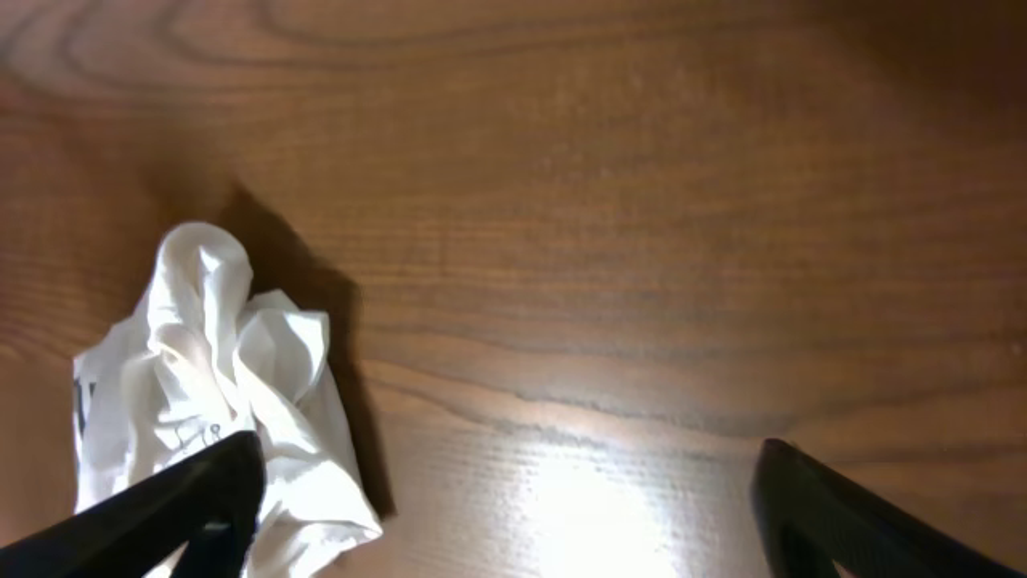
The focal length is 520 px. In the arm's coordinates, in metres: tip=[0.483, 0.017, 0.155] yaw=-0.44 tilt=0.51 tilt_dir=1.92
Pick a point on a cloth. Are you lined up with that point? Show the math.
Cloth: at (204, 370)
Where the gripper would land: (639, 336)
Gap right in the image: about -0.225 m
Gap up in the image: about -0.026 m
Image right, in the arm's axes = (cos(yaw), sin(yaw)) = (cos(-0.44), sin(-0.44)) = (0.905, -0.426)
Image up, in the arm's axes = (-sin(yaw), cos(yaw)) = (0.426, 0.905)
Move = gap right * image right + gap up * image up = -0.225 * (0.905, -0.426) + (-0.026) * (0.426, 0.905) = (-0.215, 0.072) m
Goal = tip + move = (0.483, 0.017) + (-0.215, 0.072) = (0.268, 0.089) m
Length of the move = sqrt((-0.215)^2 + 0.072^2) = 0.227 m
Lined up (within 0.02 m)? 0.227 >= 0.02, so no
